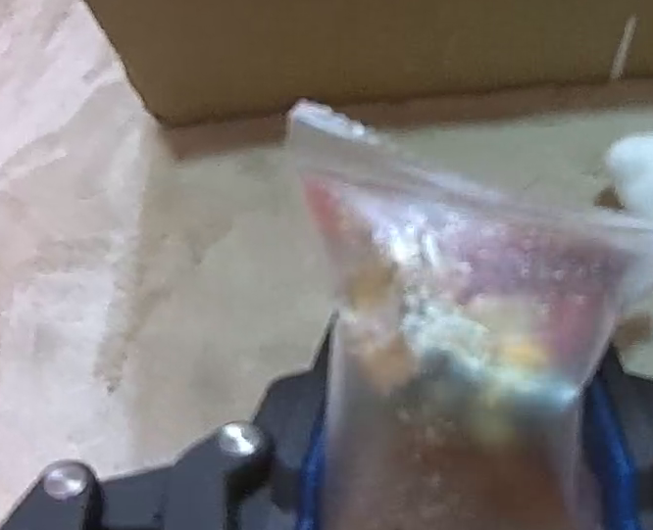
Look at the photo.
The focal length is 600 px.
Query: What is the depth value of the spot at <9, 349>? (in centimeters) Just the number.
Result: 17.5
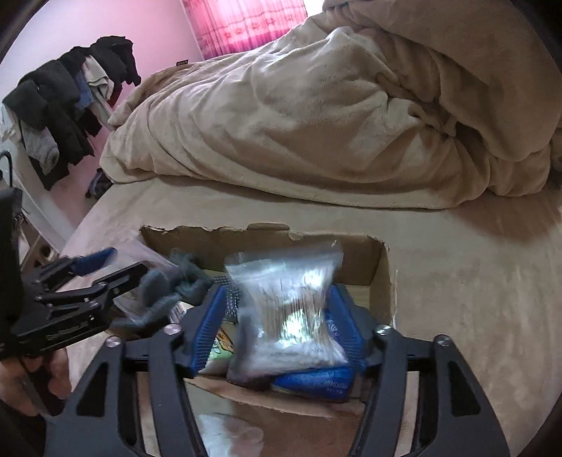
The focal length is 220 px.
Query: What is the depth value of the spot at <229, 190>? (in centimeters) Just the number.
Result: 34.4
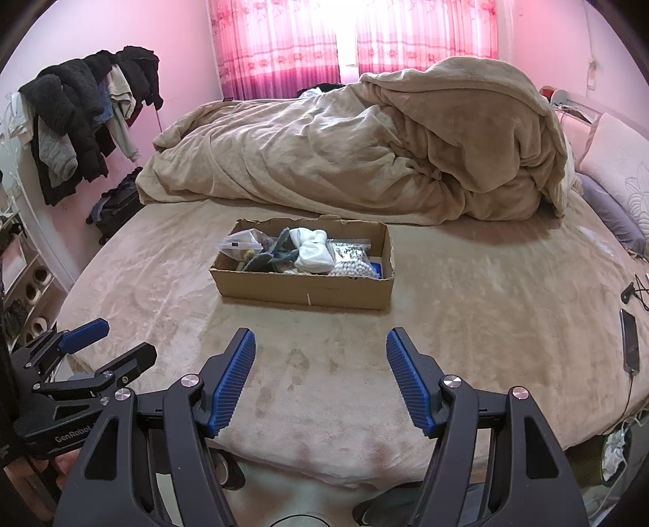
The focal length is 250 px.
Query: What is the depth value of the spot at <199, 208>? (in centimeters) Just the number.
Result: 61.0
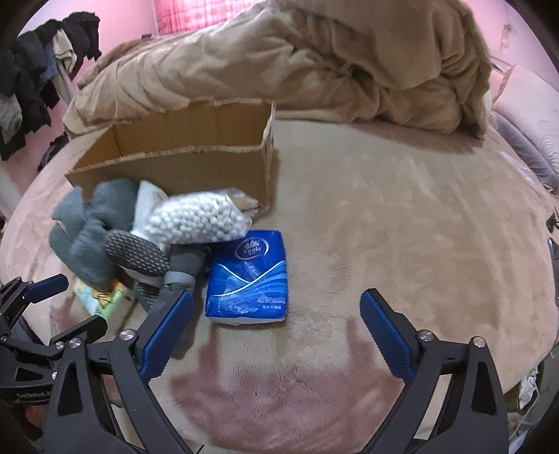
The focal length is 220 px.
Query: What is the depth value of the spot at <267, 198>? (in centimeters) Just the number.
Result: 19.5
